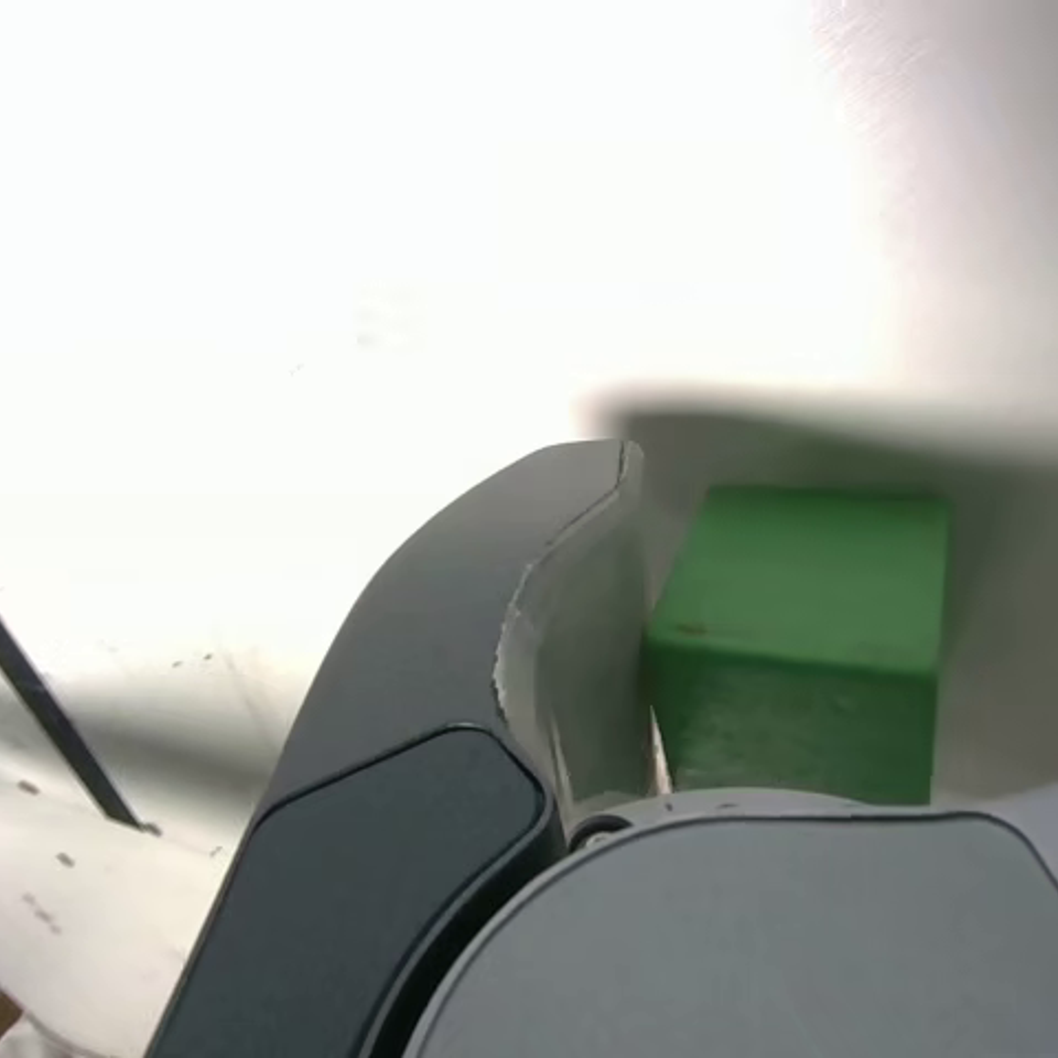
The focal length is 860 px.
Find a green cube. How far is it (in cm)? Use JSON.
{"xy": [794, 638], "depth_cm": 11.3}
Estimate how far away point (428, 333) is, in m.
0.150
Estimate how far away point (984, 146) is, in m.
0.106
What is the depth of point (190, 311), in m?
0.165
